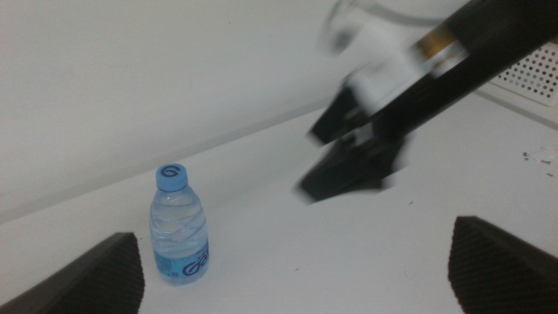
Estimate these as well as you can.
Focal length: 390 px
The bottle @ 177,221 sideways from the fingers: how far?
left: 0.115m
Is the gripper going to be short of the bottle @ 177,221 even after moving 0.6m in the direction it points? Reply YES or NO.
NO
